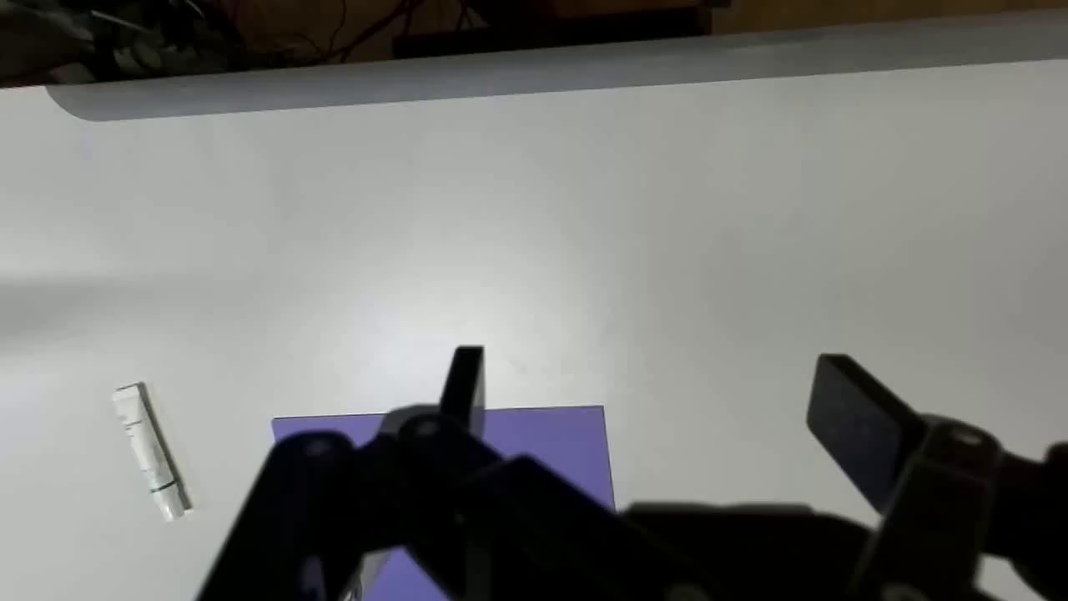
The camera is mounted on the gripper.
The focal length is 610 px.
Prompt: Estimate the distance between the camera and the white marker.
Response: About 61.6 centimeters

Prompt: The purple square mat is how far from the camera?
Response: About 55.4 centimeters

